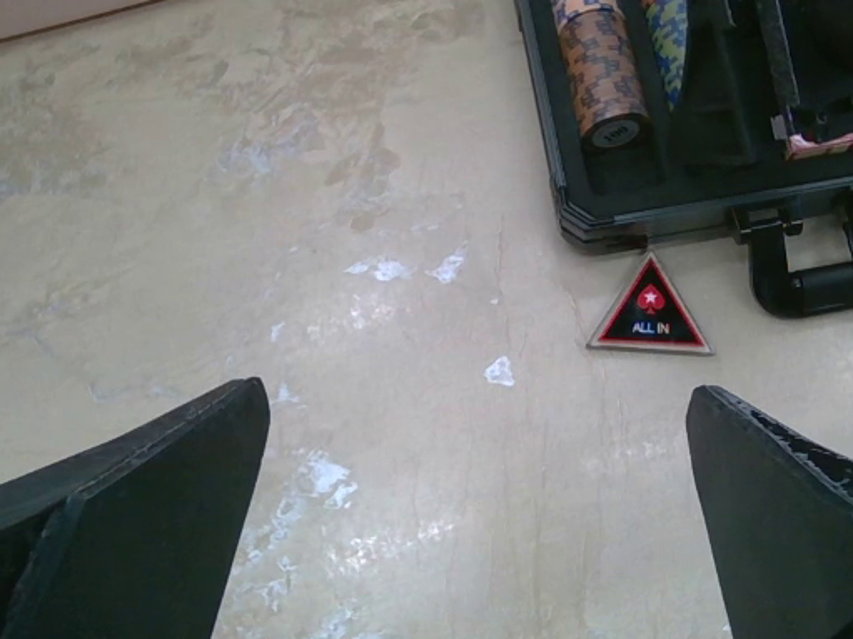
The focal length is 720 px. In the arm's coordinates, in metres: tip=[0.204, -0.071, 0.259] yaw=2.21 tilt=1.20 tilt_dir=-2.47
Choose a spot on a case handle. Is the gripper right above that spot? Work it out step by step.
Case handle: pixel (800, 294)
Spot straight below the gripper: (533, 489)
Gap right in the picture ≈ 0.146 m
Gap up in the picture ≈ 0.099 m
Picture right, in the arm's axes = (cos(yaw), sin(yaw)) = (cos(2.21), sin(2.21)) = (-0.597, 0.803)
Picture up, in the arm's axes = (-sin(yaw), cos(yaw)) = (-0.803, -0.597)
Move = gap right × picture right + gap up × picture up = 0.146 × (-0.597, 0.803) + 0.099 × (-0.803, -0.597) = (-0.167, 0.058) m
New position = tip + move = (0.204, -0.071) + (-0.167, 0.058) = (0.037, -0.013) m
Distance to move = √((-0.167)² + 0.058²) = 0.177 m
Lined up (within 0.02 m)? 0.177 ≥ 0.02, so no
